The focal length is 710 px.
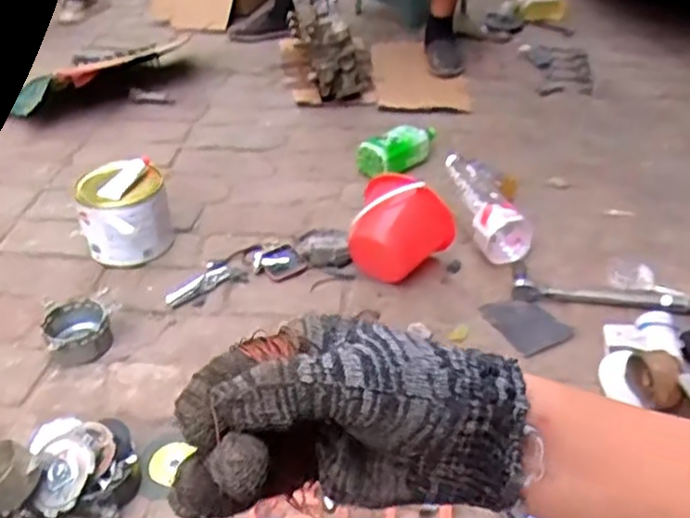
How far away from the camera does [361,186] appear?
5.087 feet

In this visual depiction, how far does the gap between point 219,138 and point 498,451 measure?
5.432 feet

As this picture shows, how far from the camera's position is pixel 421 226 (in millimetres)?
1213

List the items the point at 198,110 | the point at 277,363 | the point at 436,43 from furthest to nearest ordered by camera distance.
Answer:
the point at 436,43 > the point at 198,110 > the point at 277,363

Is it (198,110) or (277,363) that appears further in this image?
(198,110)

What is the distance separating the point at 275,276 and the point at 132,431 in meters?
0.40

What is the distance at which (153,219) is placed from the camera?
1.28 m

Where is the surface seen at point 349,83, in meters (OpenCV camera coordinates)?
(0.011, -0.464, 1.872)

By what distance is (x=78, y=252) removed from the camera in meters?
1.37

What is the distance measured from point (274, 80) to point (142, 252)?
1006 millimetres

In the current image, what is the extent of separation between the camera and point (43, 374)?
1125 mm

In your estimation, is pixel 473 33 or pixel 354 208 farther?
pixel 473 33

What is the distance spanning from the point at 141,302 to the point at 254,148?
0.58 meters

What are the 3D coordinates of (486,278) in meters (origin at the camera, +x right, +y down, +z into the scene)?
(0.252, 0.035, 1.255)

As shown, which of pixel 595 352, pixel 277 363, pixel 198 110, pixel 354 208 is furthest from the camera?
pixel 198 110

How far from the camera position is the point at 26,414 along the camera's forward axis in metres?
1.01

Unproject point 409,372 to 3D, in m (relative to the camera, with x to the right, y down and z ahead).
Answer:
(0.025, 0.044, 0.272)

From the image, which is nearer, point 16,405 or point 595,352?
point 16,405

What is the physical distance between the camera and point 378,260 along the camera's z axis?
4.022 feet

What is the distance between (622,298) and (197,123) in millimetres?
1199

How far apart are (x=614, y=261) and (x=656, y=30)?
4.291 feet

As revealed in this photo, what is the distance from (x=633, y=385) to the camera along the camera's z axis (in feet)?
3.45

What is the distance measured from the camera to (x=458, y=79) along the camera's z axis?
198.1 cm
